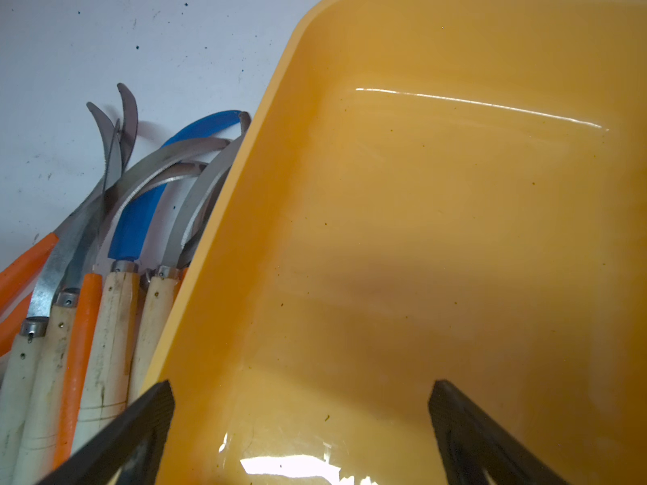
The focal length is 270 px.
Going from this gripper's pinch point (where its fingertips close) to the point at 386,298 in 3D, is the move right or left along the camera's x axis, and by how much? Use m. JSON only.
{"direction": "right", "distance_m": 0.048}

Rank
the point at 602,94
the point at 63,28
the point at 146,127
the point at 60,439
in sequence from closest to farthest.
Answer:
the point at 60,439 → the point at 602,94 → the point at 146,127 → the point at 63,28

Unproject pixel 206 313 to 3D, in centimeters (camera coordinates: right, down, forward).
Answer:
(-6.8, 3.8, 15.1)

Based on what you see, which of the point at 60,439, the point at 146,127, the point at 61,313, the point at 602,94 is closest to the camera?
the point at 60,439

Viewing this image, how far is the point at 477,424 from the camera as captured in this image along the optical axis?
0.074 m

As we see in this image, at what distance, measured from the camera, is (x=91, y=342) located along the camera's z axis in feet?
0.552

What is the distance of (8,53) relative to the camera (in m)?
0.329

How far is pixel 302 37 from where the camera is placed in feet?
0.571

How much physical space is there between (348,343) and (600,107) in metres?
0.236

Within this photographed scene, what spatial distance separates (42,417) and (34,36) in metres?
0.454

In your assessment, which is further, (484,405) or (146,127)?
(146,127)

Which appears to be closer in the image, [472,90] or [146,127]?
[472,90]

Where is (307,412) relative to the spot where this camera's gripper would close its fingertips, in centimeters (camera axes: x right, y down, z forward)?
(-0.4, 5.3, 8.1)

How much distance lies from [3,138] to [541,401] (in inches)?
21.50

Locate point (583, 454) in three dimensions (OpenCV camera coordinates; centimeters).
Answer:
(14.2, 10.9, 16.0)

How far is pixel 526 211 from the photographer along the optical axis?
0.198m

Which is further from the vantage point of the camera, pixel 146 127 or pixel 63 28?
pixel 63 28

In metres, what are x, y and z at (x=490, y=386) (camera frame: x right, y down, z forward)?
(0.100, 0.082, 0.171)

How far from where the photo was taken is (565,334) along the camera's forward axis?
0.578 ft

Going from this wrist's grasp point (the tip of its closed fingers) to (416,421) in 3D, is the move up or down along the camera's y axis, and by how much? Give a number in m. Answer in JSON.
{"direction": "down", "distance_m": 0.050}

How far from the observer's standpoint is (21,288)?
22.4 cm

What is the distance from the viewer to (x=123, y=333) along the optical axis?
0.556 ft

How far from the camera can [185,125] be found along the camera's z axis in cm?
26.1

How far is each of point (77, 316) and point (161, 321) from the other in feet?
0.175

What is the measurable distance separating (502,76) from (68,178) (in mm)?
395

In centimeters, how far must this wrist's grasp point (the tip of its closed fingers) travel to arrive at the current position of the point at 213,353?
9.4

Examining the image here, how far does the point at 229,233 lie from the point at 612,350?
0.235 metres
